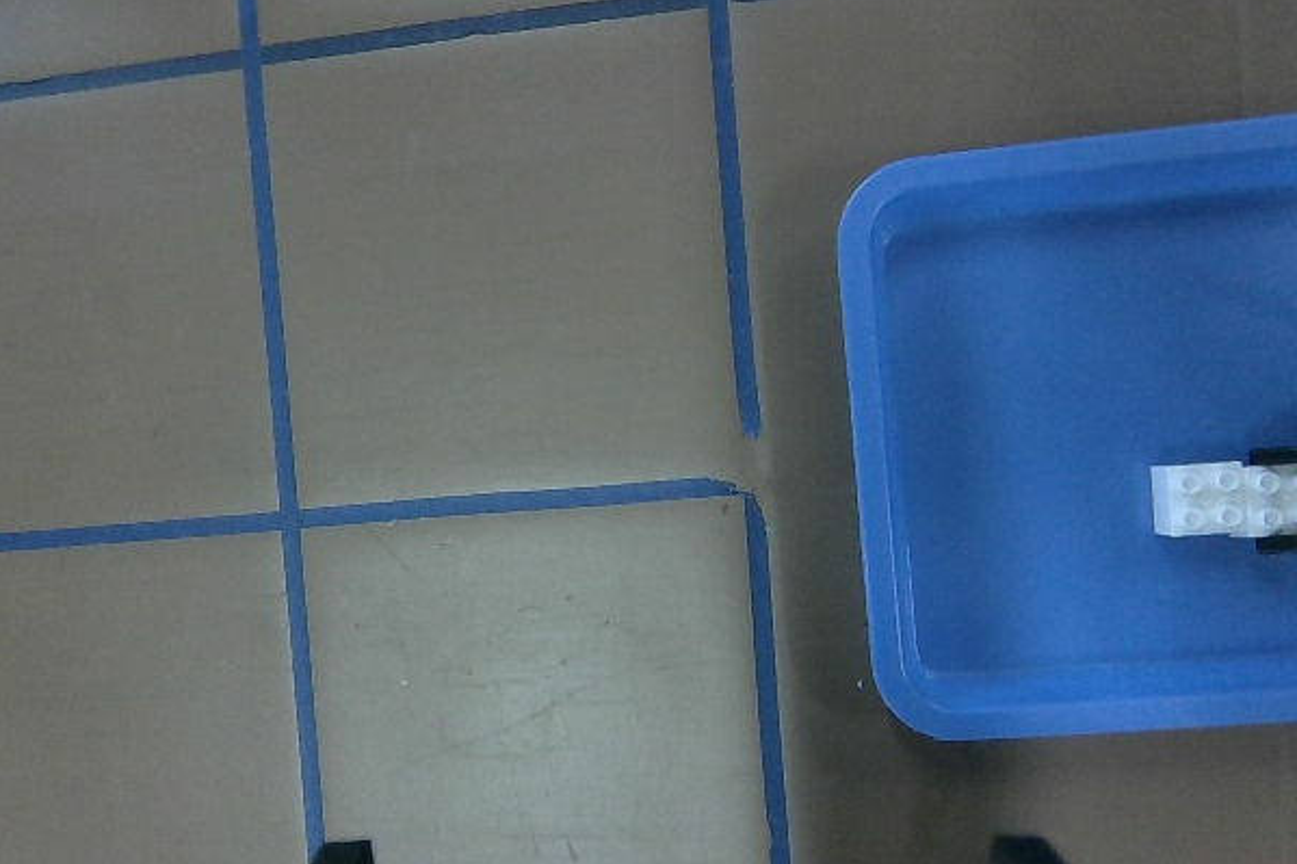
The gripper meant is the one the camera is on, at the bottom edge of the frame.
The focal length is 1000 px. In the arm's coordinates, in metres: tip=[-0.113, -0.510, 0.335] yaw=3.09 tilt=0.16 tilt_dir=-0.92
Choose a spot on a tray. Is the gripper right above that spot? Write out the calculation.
Tray: at (886, 616)
Spot straight below the gripper: (715, 611)
Error right in the picture: about 0.079 m
Error up in the picture: about 0.002 m
Picture right, in the arm's axes = (cos(yaw), sin(yaw)) = (cos(3.09), sin(3.09)) = (-0.999, 0.052)
Picture up, in the arm's axes = (-sin(yaw), cos(yaw)) = (-0.052, -0.999)
Move = error right * picture right + error up * picture up = 0.079 * (-0.999, 0.052) + 0.002 * (-0.052, -0.999) = (-0.079, 0.002) m
Goal = tip + move = (-0.113, -0.510) + (-0.079, 0.002) = (-0.192, -0.508) m
Length of the move = sqrt((-0.079)^2 + 0.002^2) = 0.079 m
Lined up (within 0.02 m)? 0.079 >= 0.02, so no
